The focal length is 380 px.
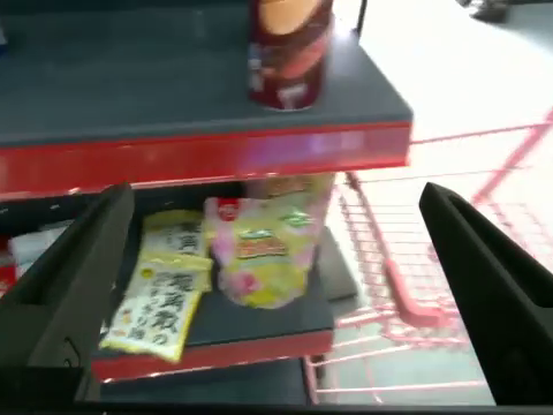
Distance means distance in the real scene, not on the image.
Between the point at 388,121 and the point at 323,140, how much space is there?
0.189 ft

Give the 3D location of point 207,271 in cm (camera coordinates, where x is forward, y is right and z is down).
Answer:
(67.1, -12.2, 11.5)

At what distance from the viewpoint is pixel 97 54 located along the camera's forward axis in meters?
0.386

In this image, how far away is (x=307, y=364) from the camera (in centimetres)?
95.8

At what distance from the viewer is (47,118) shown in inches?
11.53

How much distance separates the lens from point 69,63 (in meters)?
0.369

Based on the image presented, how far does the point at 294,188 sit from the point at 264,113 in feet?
0.887

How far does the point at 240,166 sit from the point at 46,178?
15.3 cm

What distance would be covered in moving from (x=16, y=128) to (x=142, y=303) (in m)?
0.402

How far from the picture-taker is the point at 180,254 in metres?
0.689

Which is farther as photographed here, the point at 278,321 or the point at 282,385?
the point at 282,385

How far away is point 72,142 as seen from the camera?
0.279 m

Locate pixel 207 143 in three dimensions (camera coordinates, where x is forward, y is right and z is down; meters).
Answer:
(0.300, -0.054, -0.050)

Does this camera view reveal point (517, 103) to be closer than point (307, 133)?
No

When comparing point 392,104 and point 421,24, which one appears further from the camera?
point 421,24

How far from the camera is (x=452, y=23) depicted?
326.2 cm

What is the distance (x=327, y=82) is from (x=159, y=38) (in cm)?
20.9

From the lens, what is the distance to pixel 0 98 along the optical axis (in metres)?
0.313

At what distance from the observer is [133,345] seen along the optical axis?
0.569m

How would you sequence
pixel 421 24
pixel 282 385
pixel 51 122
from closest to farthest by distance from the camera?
pixel 51 122 → pixel 282 385 → pixel 421 24

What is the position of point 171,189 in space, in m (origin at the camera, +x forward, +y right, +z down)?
(0.741, -0.209, -0.034)

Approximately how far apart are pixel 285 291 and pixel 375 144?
0.362 meters

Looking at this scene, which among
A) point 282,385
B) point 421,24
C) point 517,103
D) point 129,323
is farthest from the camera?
point 421,24
